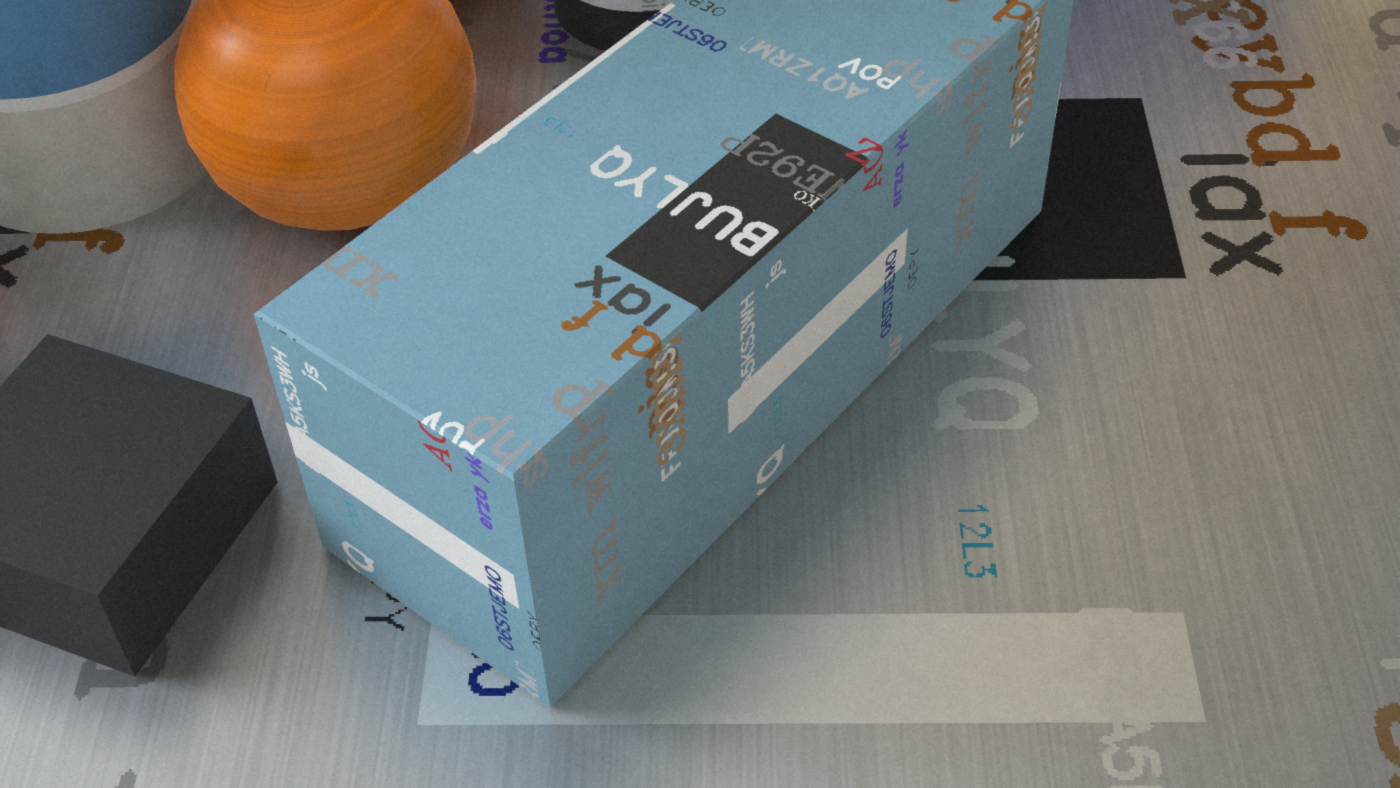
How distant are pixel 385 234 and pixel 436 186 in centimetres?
1.7

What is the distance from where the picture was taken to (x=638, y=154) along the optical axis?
0.366 metres

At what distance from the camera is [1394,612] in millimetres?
373

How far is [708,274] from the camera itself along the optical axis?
1.119 ft

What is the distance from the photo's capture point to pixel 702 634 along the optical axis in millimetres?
374

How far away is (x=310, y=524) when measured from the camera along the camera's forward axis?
397 mm

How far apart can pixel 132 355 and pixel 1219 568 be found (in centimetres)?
25.9

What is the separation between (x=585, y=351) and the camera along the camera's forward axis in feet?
1.077

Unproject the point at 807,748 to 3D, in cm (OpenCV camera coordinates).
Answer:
(2.1, 7.1, 35.5)

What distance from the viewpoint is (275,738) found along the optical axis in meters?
0.360

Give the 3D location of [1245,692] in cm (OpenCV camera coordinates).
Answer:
(11.1, 6.1, 36.1)

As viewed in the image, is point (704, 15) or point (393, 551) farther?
point (704, 15)

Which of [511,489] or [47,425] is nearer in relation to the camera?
[511,489]

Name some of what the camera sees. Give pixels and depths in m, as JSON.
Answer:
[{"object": "box", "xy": [652, 303], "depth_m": 0.336}]

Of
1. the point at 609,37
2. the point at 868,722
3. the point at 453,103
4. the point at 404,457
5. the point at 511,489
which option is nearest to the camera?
the point at 511,489

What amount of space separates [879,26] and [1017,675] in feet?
0.472

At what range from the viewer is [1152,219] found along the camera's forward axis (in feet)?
1.500

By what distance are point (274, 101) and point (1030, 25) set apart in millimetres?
174
